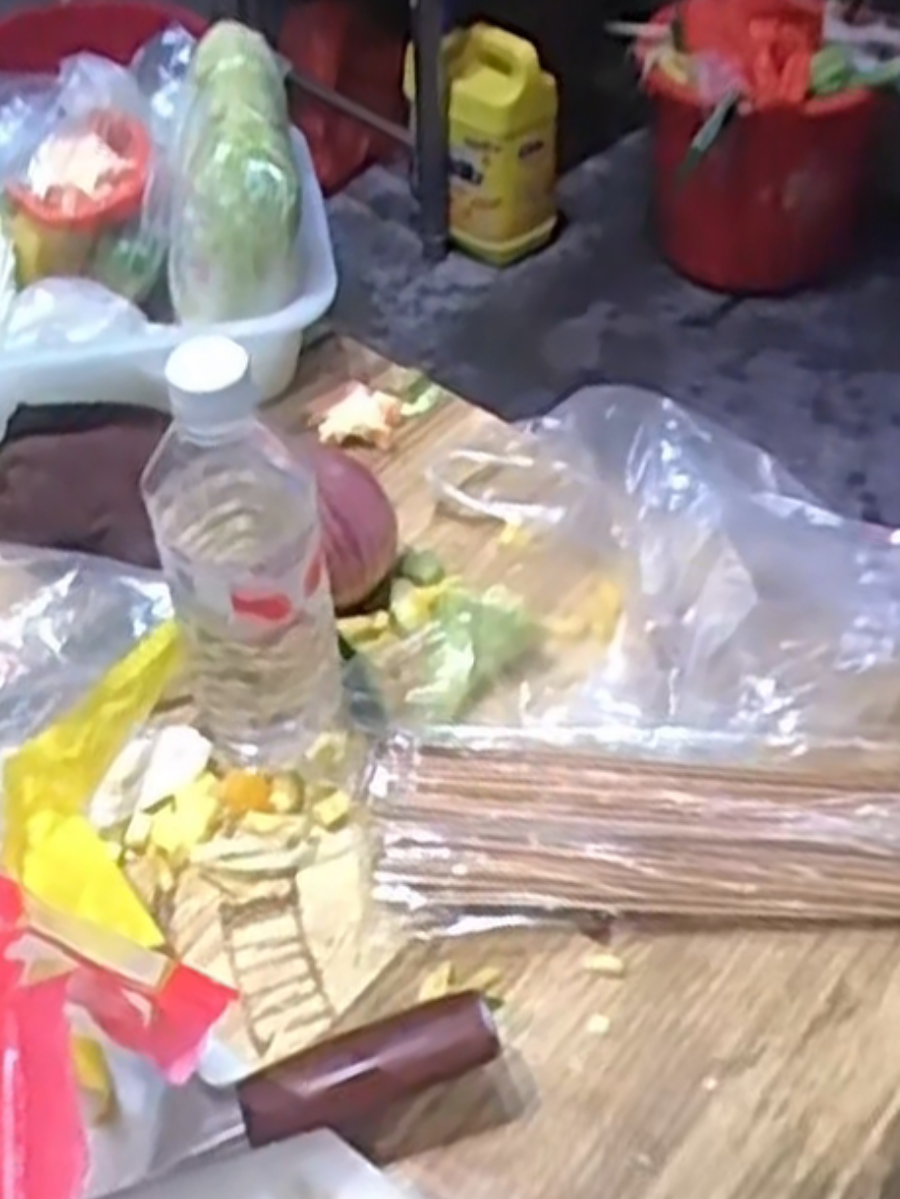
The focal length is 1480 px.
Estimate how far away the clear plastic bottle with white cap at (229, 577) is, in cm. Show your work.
Edge pixels: (191, 338), (297, 755)
True span: about 17.4 cm
Span in pixels = sqrt((297 - 191)^2 + (755 - 338)^2) = 430 px
Depth = focal length * true span / span in pixels = 1480 * 17.4 / 430 = 59.9 cm
